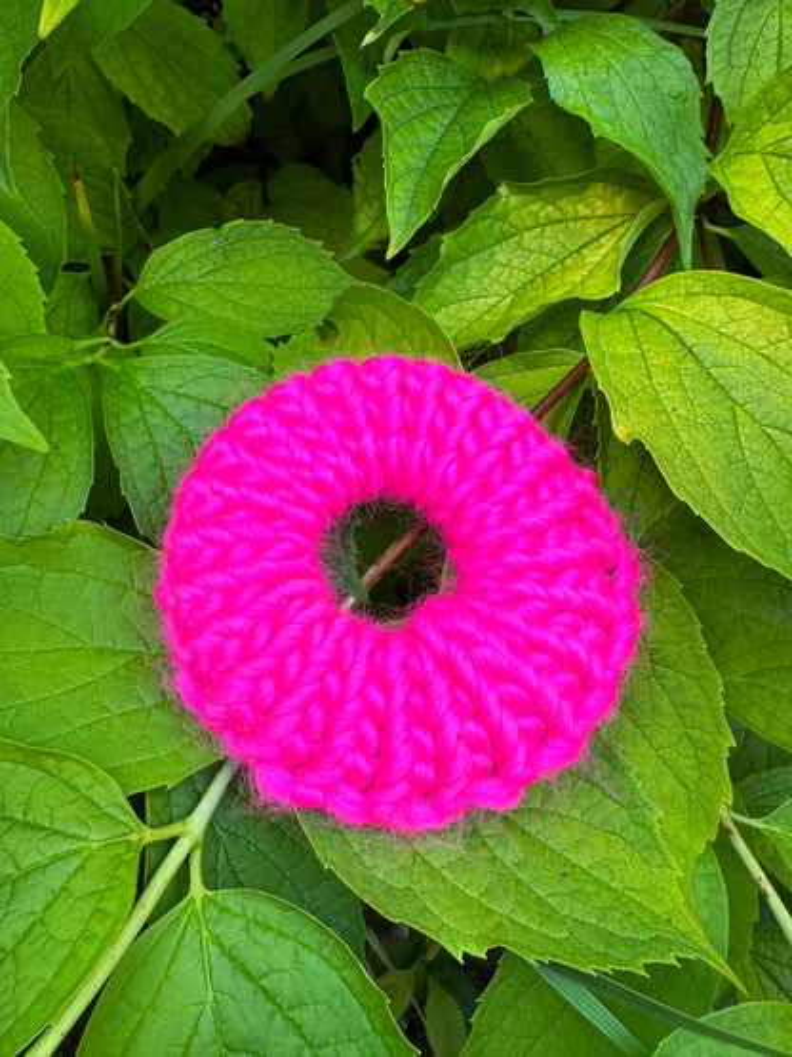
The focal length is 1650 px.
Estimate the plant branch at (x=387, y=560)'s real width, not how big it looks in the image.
0.004 metres.
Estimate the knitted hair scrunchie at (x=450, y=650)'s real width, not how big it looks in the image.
0.100 metres.
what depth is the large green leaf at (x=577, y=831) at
0.371 metres.
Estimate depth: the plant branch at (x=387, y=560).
0.399 metres.
